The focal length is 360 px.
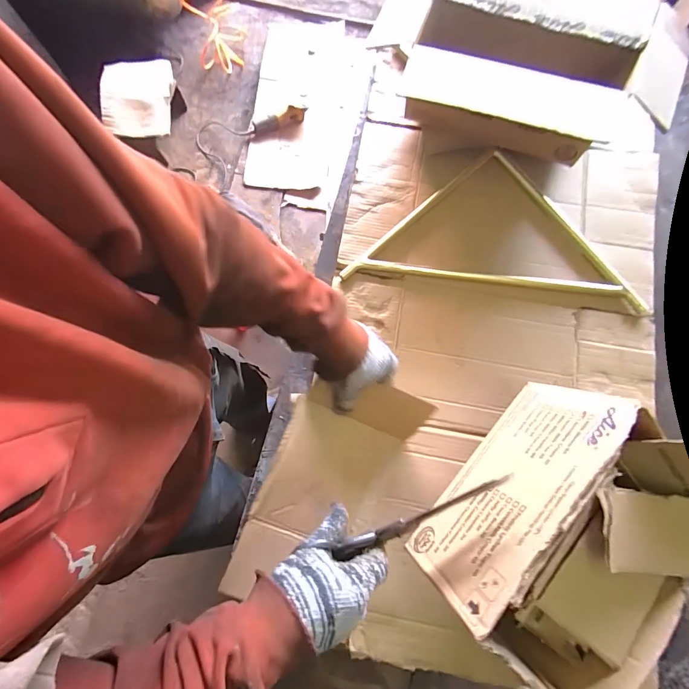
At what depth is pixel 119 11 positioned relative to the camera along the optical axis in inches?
51.84

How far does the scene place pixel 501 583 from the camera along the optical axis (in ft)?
1.06

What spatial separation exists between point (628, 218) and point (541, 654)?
2.086ft

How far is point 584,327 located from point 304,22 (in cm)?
171.3

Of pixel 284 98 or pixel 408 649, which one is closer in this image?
pixel 408 649

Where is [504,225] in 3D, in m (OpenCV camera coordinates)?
(0.266, -0.198, 0.602)

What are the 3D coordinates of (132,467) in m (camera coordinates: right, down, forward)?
(-0.173, 0.100, 0.295)

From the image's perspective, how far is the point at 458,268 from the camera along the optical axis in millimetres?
586

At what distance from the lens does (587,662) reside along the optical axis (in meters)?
0.37

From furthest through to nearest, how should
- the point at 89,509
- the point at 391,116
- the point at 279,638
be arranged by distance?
the point at 391,116
the point at 279,638
the point at 89,509

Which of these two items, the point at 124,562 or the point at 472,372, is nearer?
the point at 124,562

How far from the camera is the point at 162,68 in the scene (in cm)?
132.4

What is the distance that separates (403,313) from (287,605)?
16.24 inches

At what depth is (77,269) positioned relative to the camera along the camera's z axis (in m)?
0.20

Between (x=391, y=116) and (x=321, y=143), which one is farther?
(x=321, y=143)

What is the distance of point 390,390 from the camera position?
1.585 feet

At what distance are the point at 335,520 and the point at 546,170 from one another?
25.10 inches

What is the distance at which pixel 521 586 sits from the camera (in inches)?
12.22

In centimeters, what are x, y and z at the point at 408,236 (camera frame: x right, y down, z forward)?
(10.7, -18.1, 60.4)

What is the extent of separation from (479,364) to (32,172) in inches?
21.29

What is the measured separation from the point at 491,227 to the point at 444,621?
1.906ft

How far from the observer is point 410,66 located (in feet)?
1.76

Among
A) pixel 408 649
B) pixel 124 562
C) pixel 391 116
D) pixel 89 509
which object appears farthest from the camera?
pixel 391 116
